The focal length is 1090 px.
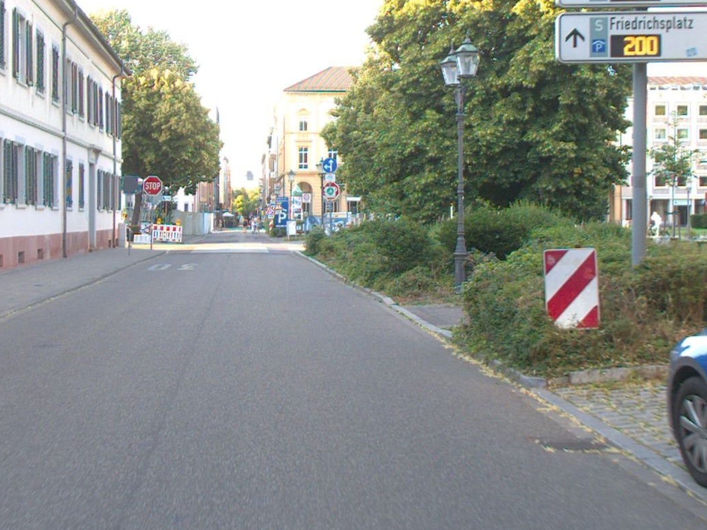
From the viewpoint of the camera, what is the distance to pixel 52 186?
34.8m

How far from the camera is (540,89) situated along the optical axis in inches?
1635

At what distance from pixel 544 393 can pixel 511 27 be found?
32894 millimetres

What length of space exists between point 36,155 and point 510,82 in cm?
1801

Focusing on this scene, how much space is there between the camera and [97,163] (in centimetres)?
4536

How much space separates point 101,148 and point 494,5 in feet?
55.2

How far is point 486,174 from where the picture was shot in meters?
41.7

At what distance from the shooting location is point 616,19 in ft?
38.1

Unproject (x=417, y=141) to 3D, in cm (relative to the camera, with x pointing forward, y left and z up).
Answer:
(4145, -243, 447)

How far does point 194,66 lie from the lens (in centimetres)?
7424

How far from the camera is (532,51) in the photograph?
4038 cm

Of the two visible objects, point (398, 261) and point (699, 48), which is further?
point (398, 261)

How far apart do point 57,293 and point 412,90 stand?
75.1 ft

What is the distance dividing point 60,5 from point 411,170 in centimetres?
1468

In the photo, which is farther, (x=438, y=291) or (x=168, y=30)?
(x=168, y=30)

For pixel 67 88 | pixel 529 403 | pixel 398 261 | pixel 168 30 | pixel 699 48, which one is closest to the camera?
pixel 529 403

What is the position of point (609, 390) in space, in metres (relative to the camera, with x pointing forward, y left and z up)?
(10.15, -2.32, -1.08)

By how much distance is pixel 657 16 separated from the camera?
1159cm

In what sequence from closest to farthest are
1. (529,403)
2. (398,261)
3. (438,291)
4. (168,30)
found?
(529,403), (438,291), (398,261), (168,30)

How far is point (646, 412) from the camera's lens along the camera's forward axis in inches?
351

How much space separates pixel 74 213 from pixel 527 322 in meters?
31.2

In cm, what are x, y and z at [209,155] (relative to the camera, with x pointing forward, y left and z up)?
(6938, 923, 668)

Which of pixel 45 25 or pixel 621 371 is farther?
pixel 45 25
